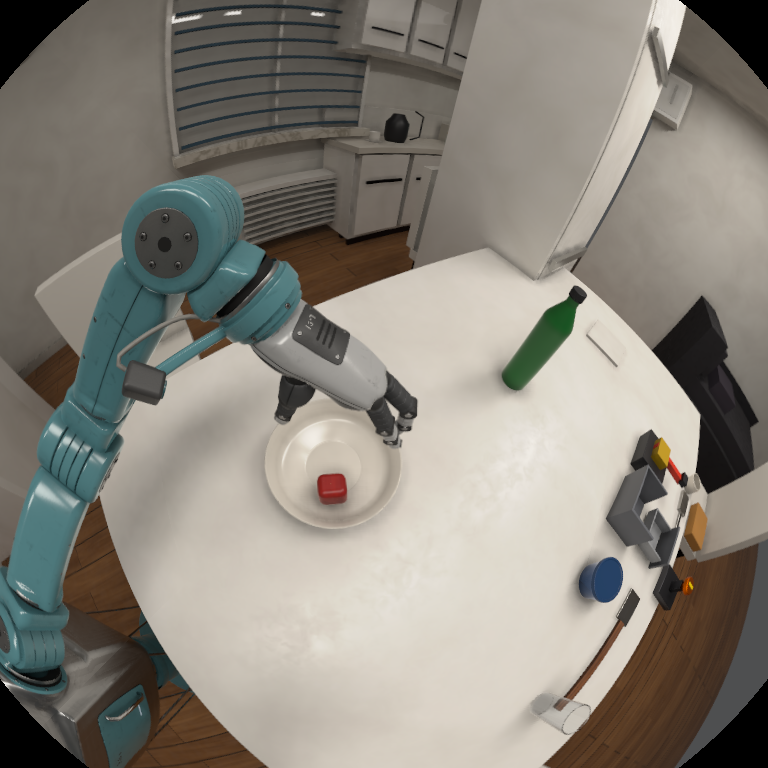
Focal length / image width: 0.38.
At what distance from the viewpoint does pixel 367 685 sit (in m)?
0.305

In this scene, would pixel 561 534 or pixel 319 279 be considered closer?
pixel 561 534

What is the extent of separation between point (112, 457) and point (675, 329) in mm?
3675

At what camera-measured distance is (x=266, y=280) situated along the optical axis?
0.157 meters

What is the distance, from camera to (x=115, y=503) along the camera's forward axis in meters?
0.389

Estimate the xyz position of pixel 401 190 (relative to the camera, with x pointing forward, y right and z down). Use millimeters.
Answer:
(2110, 149, -1650)

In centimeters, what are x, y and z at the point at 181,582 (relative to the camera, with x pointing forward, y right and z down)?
(35.0, -36.6, 35.9)

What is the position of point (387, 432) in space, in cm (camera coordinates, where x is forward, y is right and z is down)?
(25.2, 0.3, 4.2)

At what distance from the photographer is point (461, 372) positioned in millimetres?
699

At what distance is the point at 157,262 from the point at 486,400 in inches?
26.28

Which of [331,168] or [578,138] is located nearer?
[578,138]

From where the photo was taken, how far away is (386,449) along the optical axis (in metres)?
0.534

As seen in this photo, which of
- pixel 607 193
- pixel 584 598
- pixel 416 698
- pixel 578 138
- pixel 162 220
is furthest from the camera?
pixel 607 193

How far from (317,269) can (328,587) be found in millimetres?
2135

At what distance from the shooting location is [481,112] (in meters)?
0.742

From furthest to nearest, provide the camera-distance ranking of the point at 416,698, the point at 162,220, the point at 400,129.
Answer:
the point at 400,129 > the point at 416,698 > the point at 162,220

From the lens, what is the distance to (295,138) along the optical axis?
151.8 centimetres

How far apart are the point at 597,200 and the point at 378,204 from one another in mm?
1736

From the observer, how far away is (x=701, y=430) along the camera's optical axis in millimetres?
1370

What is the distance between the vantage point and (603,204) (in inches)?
36.32

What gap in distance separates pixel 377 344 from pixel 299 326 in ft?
1.749

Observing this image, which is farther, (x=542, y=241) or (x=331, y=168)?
(x=331, y=168)

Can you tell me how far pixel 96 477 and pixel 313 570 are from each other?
1.210 ft
